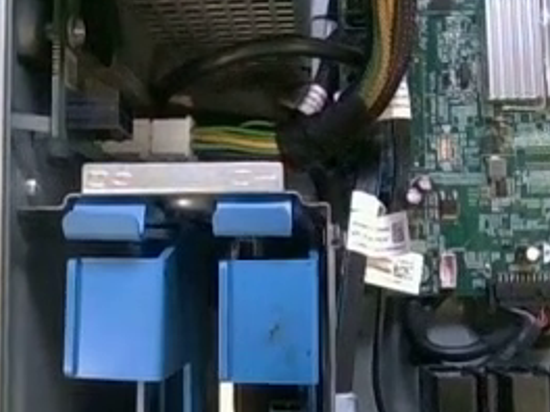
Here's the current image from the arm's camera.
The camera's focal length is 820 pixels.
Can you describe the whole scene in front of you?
I'm looking into an open computer case. Two blue plastic carriers sit in a bay at the lower left, with a metal bracket above them. Bundled cables with white labels run down the middle, beside a green circuit board on the right.
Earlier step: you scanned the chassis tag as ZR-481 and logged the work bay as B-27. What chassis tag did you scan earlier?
ZR-481
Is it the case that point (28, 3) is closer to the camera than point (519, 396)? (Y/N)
Y
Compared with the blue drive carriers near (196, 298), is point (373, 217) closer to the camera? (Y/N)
N
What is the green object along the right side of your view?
A circuit board
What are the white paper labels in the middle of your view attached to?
The black cables
